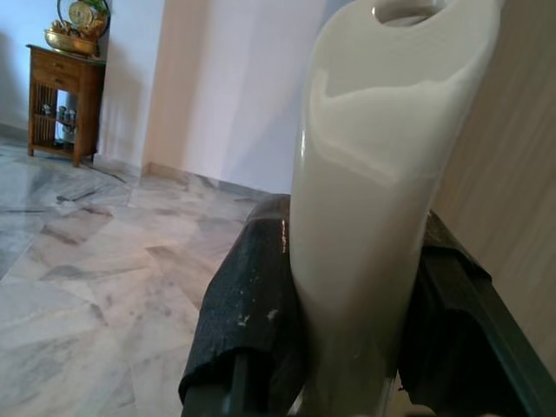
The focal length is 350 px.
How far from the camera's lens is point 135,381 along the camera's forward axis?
3.075 ft

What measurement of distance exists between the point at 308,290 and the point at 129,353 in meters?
1.128

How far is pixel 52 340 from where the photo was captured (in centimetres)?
98.7

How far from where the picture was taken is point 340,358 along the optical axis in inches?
2.45

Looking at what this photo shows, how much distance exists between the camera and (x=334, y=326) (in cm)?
6.0

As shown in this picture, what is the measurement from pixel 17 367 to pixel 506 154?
3.897ft

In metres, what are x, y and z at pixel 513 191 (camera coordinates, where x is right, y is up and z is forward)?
(0.394, 0.020, 0.591)

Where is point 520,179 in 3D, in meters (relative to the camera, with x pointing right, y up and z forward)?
(0.402, 0.040, 0.584)

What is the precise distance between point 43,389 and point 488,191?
1.073m

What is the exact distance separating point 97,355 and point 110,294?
27.0cm

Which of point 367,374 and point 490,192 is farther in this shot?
point 490,192

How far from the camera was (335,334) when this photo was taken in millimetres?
60

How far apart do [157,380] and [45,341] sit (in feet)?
1.089

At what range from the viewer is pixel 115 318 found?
112.3cm

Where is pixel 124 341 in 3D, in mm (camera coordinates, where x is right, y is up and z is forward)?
(-460, -413, 1046)

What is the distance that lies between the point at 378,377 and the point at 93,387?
105.2 cm

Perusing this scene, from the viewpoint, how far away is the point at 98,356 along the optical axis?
976 millimetres

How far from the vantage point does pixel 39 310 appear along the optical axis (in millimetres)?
1069

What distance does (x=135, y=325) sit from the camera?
111.7 centimetres
